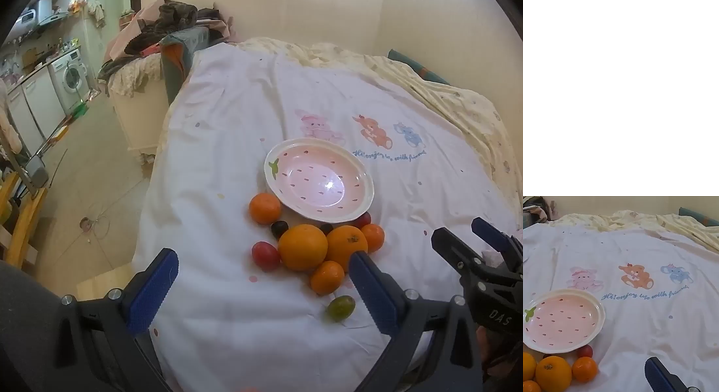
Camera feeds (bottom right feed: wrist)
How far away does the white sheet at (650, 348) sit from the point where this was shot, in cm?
The depth is 29.5 cm.
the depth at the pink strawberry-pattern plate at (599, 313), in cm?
34.3 cm.
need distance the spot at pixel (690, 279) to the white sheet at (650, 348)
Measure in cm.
The distance is about 31.8 cm.
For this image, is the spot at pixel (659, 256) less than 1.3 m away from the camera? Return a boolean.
True
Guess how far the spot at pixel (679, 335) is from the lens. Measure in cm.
31.8 cm from the camera.
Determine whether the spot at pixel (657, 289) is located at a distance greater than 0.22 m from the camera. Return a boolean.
True
